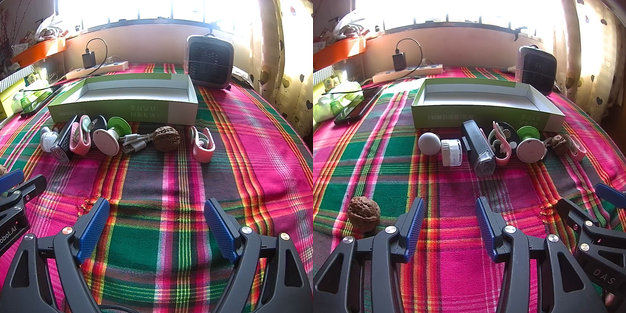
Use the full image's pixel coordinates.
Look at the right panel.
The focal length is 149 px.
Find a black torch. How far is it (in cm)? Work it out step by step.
Pixel: (478, 148)
Edges: (466, 154), (488, 143)
Size in pixels = sqrt((488 - 466)**2 + (154 - 143)**2) = 25 px
Physical size ~ 2.4 cm
Depth = focal length * physical size / size in pixels = 149 * 2.4 / 25 = 14.3 cm
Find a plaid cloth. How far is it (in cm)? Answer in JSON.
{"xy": [450, 270], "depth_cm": 8.9}
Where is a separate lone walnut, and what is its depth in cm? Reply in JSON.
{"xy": [363, 213], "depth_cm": 9.5}
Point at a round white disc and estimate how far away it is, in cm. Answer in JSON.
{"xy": [530, 150], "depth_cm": 14.6}
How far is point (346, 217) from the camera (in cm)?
11.3
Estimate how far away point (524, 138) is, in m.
0.158
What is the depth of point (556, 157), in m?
0.167
